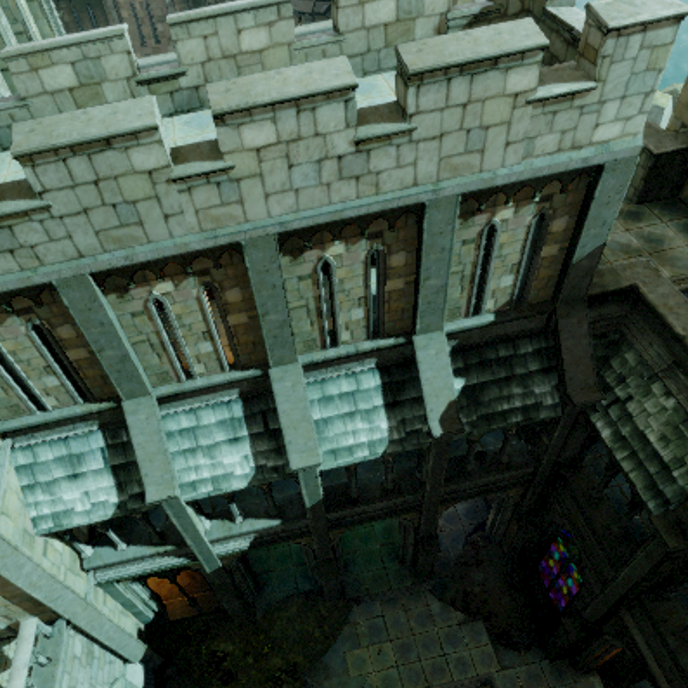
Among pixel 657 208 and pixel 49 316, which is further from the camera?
pixel 657 208

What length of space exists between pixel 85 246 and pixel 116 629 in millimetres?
11213

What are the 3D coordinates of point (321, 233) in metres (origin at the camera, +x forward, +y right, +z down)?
(9.94, -0.44, -1.93)

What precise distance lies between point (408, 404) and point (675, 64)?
77099 millimetres

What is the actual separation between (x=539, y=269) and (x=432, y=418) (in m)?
3.83

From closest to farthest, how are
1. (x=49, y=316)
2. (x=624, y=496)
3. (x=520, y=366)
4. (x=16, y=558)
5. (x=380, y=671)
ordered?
1. (x=49, y=316)
2. (x=16, y=558)
3. (x=520, y=366)
4. (x=624, y=496)
5. (x=380, y=671)

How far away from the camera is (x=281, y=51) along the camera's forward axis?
10.7 metres

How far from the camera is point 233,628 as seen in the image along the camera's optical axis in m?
18.2

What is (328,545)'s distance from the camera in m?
15.9

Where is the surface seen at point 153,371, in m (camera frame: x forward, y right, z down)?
(11.32, -4.03, 0.60)

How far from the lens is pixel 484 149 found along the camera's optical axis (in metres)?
9.35

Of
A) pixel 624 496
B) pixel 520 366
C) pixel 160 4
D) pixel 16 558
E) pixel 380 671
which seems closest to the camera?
pixel 16 558

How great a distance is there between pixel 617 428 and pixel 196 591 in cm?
1462

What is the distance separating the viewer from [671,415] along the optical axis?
39.7ft

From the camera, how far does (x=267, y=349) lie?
37.2 ft

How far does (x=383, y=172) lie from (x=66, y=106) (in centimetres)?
621

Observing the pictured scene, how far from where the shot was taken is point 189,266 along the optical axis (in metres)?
9.63

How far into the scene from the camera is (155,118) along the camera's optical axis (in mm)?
7661

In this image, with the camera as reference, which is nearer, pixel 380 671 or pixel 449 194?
pixel 449 194

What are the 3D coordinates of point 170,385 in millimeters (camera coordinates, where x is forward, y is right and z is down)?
(11675, -3777, 923)

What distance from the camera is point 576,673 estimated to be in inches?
684

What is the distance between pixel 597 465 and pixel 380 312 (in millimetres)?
8779

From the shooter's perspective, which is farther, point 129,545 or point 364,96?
point 129,545
